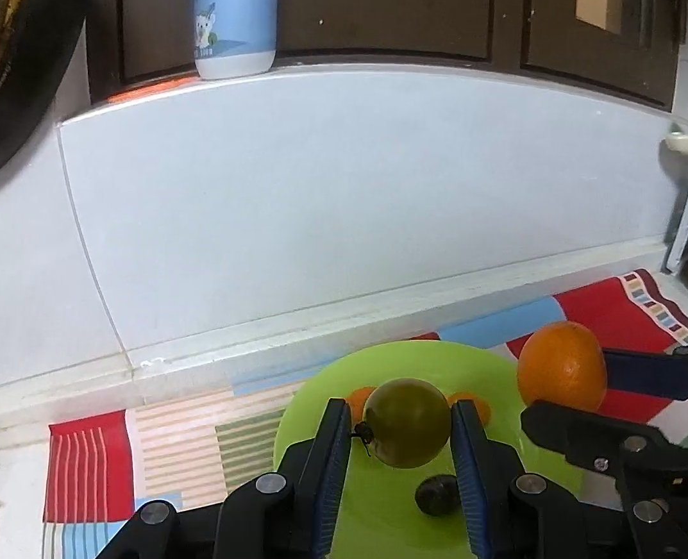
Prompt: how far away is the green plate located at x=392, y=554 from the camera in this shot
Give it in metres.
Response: 0.186 m

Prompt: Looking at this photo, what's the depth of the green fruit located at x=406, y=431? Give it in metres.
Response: 0.103 m

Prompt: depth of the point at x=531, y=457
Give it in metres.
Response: 0.237 m

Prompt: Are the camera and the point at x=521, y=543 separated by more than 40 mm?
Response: yes

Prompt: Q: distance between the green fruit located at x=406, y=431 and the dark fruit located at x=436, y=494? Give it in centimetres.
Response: 13.8 cm

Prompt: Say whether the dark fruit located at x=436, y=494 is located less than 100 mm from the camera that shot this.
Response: no

